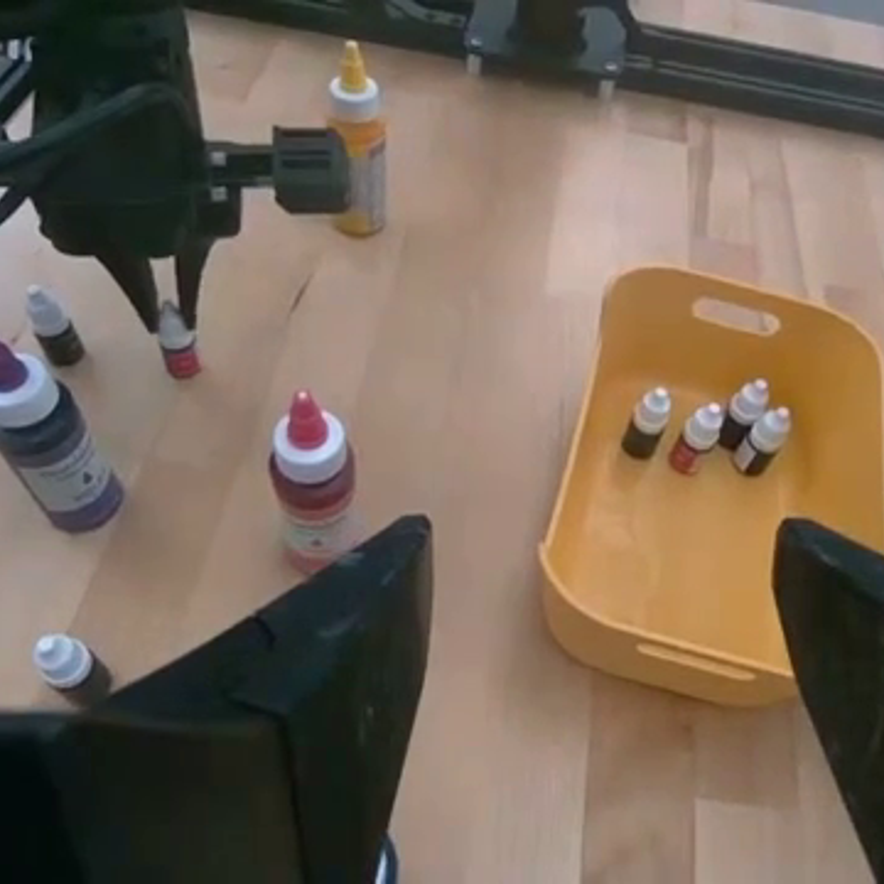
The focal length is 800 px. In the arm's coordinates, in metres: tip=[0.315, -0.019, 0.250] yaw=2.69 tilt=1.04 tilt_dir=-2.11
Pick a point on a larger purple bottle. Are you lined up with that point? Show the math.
Larger purple bottle: at (45, 440)
Where the gripper would land if it went straight down: below the picture
Offset right in the picture: about -0.181 m
Offset up in the picture: about 0.146 m
Picture right, in the arm's axes = (cos(yaw), sin(yaw)) = (cos(2.69), sin(2.69)) = (-0.900, 0.436)
Picture up, in the arm's axes = (-sin(yaw), cos(yaw)) = (-0.436, -0.900)
Move = offset right * picture right + offset up * picture up = -0.181 * (-0.900, 0.436) + 0.146 * (-0.436, -0.900) = (0.099, -0.210) m
Goal = tip + move = (0.315, -0.019) + (0.099, -0.210) = (0.414, -0.229) m
Distance to move = sqrt(0.099^2 + (-0.210)^2) = 0.232 m
Lined up (within 0.02 m)? 0.232 >= 0.02, so no
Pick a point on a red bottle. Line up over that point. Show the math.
Red bottle: at (180, 345)
Where the gripper would land if it went straight down: below the picture
Offset right in the picture: about -0.159 m
Offset up in the picture: about 0.243 m
Picture right, in the arm's axes = (cos(yaw), sin(yaw)) = (cos(2.69), sin(2.69)) = (-0.900, 0.436)
Picture up, in the arm's axes = (-sin(yaw), cos(yaw)) = (-0.436, -0.900)
Move = offset right * picture right + offset up * picture up = -0.159 * (-0.900, 0.436) + 0.243 * (-0.436, -0.900) = (0.037, -0.288) m
Goal = tip + move = (0.315, -0.019) + (0.037, -0.288) = (0.352, -0.307) m
Distance to move = sqrt(0.037^2 + (-0.288)^2) = 0.290 m
Lined up before moving (within 0.02 m)? 0.290 >= 0.02, so no
